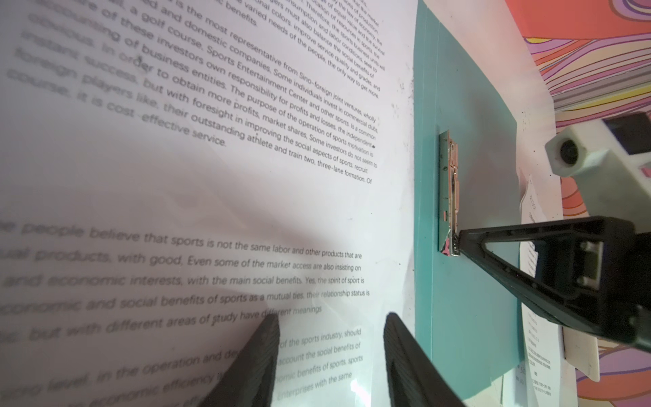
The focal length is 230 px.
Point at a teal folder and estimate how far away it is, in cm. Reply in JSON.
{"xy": [469, 338], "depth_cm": 20.1}
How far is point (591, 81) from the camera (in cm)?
57.9
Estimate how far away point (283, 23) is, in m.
0.113
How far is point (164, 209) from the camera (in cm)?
7.9
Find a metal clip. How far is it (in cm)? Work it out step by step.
Pixel: (448, 157)
Edges: (447, 131), (449, 255)
Apparent size = sqrt((449 - 447)**2 + (255 - 131)**2) = 124 px
Physical size ~ 9.7 cm
Distance = focal length * physical size / apparent size = 230 * 9.7 / 124 = 18.0 cm
